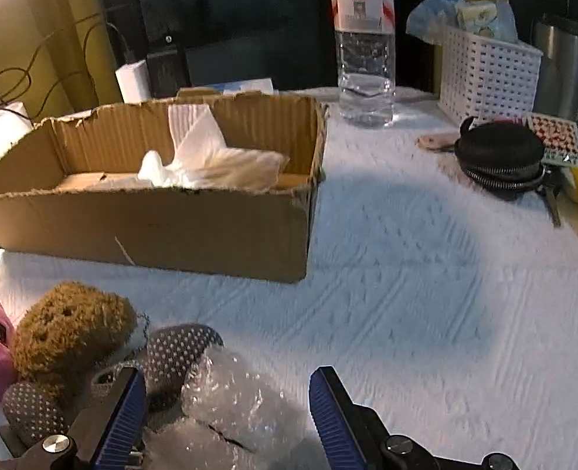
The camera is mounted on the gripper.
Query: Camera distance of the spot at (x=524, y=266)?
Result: Around 0.209m
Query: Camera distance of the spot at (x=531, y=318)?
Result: Around 0.178m
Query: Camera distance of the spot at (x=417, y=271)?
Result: Around 0.208m
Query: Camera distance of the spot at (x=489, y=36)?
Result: Around 0.300m
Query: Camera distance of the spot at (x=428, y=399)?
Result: Around 0.148m
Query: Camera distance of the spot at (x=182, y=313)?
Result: Around 0.190m
